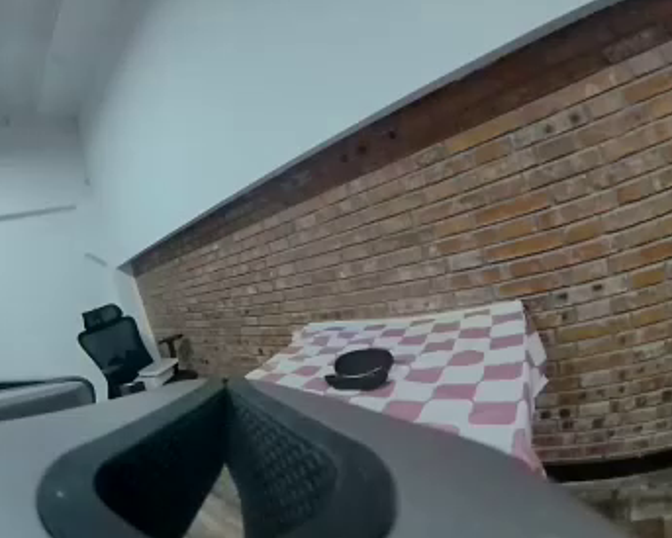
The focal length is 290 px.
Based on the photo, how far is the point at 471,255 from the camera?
0.968 metres

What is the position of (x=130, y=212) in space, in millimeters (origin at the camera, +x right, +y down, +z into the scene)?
(-1486, -409, 1787)

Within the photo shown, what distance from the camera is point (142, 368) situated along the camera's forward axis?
192.3cm

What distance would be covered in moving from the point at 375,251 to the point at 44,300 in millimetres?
2661

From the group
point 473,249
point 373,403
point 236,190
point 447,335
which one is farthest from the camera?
point 236,190

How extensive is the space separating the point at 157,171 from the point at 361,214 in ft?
4.074

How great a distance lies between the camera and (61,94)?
1.632 metres

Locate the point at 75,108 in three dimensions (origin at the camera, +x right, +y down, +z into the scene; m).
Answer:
(-2.472, -1.613, 1.901)

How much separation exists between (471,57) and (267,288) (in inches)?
48.34

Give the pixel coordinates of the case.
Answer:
[357, 370]

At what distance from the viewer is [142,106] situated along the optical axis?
1.386 m

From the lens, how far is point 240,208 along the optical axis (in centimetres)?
140.0

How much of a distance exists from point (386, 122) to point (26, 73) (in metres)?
2.757

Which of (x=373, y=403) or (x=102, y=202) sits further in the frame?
(x=102, y=202)

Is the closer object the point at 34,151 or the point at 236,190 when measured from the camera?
the point at 236,190

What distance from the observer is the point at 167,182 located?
144.8 cm

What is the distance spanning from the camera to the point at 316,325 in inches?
51.99

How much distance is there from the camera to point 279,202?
1277 mm

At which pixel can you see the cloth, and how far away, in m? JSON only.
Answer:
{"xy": [469, 366], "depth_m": 0.684}
